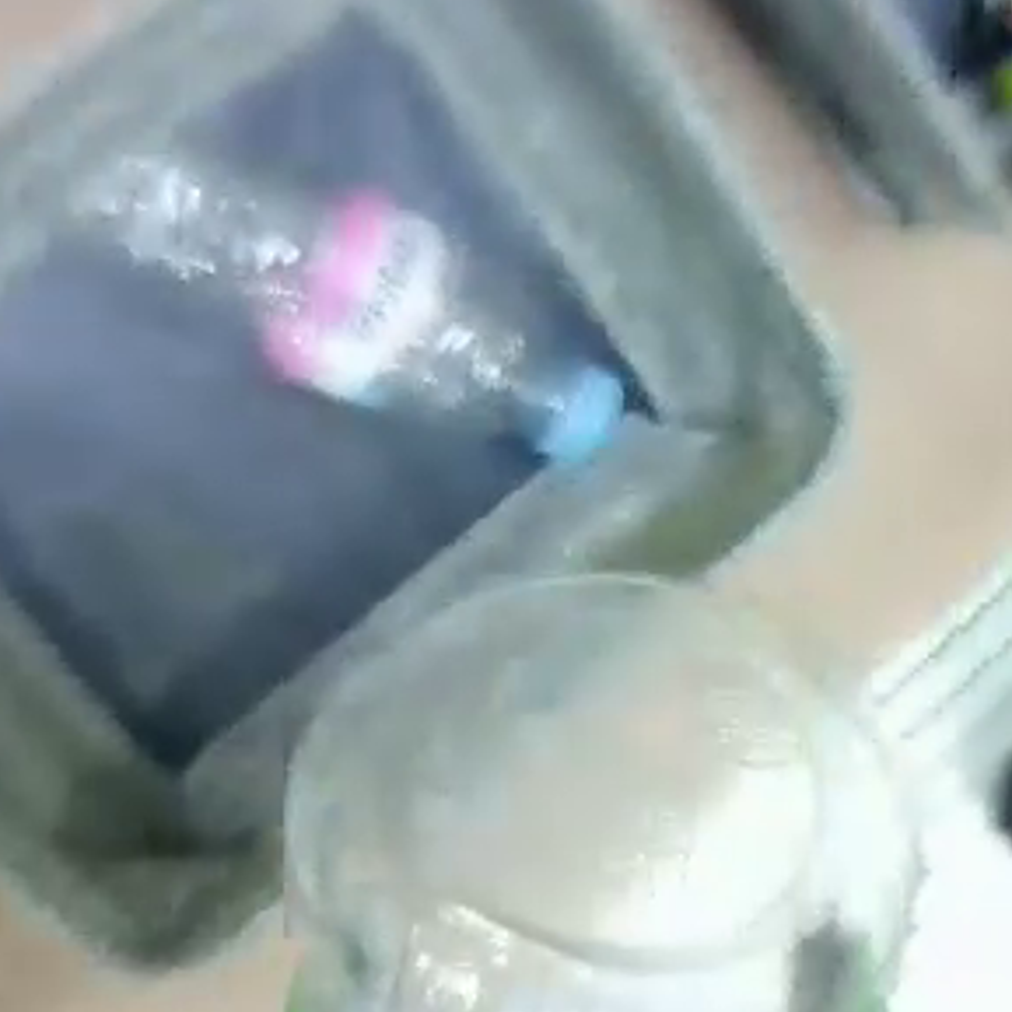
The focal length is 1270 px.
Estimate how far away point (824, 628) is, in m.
0.47
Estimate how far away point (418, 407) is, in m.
0.40
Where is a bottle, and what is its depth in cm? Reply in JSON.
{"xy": [372, 309], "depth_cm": 33.4}
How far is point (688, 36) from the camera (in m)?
0.39
